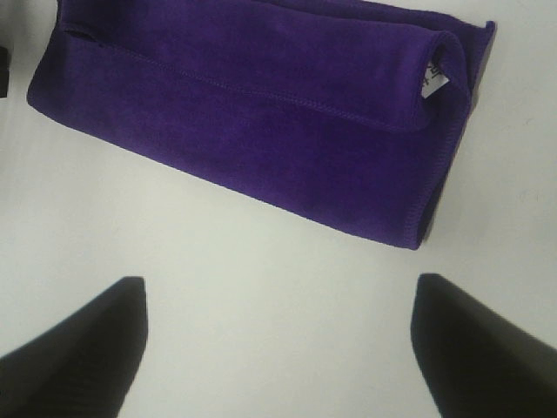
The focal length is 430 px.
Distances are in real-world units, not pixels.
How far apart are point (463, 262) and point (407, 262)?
0.033 metres

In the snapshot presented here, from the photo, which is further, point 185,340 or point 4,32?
point 4,32

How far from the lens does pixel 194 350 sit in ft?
1.158

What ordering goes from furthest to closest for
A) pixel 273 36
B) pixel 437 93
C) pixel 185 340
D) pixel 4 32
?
pixel 4 32 > pixel 185 340 > pixel 273 36 > pixel 437 93

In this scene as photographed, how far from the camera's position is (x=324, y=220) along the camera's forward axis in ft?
0.935

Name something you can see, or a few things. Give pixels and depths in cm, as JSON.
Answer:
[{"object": "white label", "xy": [433, 77], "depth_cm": 23.8}]

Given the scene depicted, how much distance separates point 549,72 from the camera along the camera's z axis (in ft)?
0.828

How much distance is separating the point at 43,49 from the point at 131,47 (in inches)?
4.86

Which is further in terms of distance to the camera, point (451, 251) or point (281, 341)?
point (281, 341)

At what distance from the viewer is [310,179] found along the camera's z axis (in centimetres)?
28.7

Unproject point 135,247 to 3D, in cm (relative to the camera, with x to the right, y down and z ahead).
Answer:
(-12.2, 4.6, 37.3)

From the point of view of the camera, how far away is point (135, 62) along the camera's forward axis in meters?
0.340

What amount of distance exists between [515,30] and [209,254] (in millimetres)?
256

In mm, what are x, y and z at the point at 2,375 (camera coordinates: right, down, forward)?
(-46, 30, 72)

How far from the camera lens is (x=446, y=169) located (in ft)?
0.836

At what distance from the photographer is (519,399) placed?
7.3cm

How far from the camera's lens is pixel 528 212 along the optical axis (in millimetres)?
258

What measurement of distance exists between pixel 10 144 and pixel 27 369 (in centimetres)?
42.6
